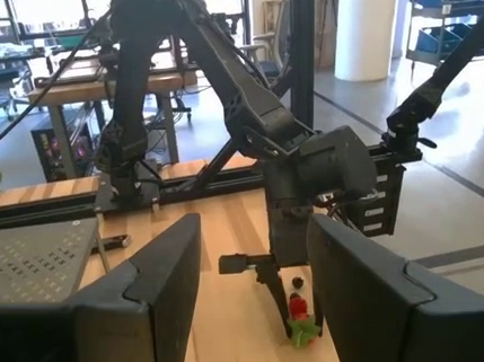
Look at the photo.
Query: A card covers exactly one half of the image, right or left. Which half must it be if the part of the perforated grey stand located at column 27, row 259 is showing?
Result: right
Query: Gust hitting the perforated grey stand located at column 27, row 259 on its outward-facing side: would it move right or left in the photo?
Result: right
